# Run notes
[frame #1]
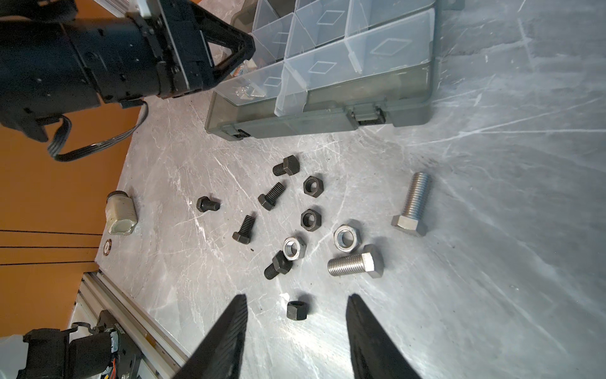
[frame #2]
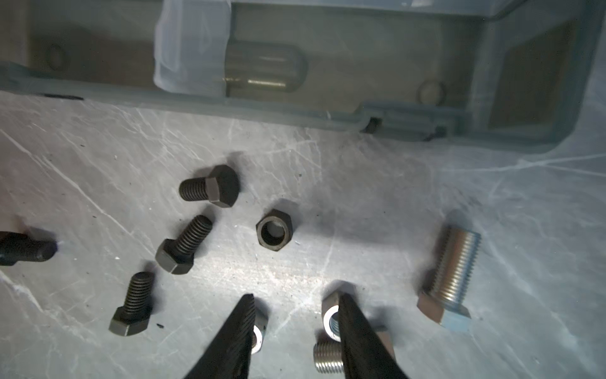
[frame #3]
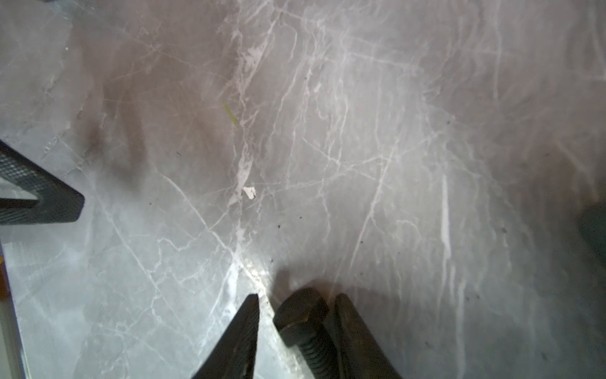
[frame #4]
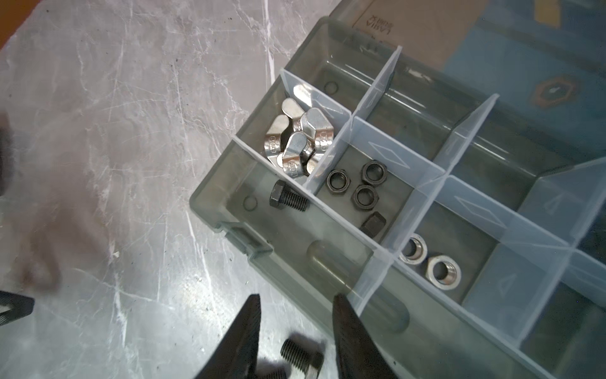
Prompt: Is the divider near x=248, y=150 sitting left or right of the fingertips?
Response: Looks like left.

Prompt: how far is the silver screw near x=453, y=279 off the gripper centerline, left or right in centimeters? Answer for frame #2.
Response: 8.7 cm right.

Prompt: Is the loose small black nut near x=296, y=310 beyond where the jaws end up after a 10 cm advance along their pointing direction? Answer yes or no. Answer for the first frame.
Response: No

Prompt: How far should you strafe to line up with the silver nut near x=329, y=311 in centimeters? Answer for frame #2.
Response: About 2.2 cm right.

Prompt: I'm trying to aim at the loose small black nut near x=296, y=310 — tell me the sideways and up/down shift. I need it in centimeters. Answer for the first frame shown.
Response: Roughly 0.2 cm right and 11.2 cm down.

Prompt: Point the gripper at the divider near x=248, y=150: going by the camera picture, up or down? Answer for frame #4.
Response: Head up to aim at the divider near x=248, y=150.

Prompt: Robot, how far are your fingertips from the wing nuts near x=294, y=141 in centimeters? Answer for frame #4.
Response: 12.2 cm in a straight line.

